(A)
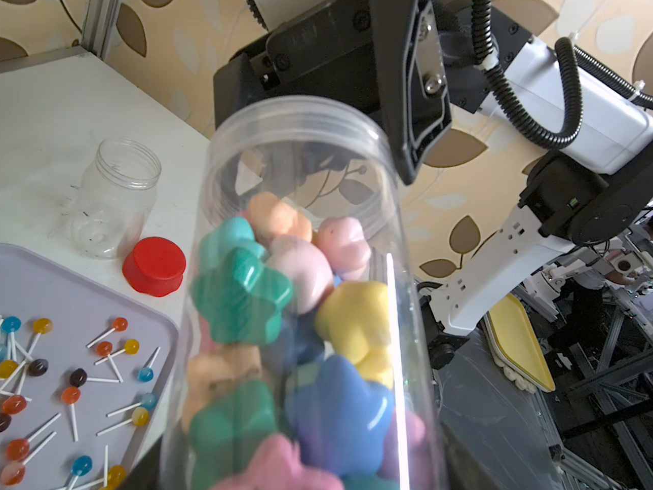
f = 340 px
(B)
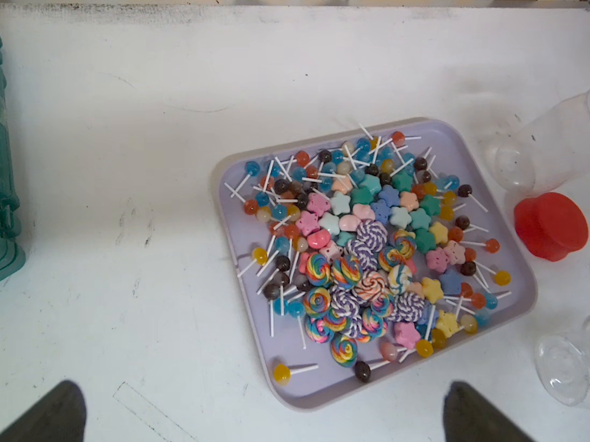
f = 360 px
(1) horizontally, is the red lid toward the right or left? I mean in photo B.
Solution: right
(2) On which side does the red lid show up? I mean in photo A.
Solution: left
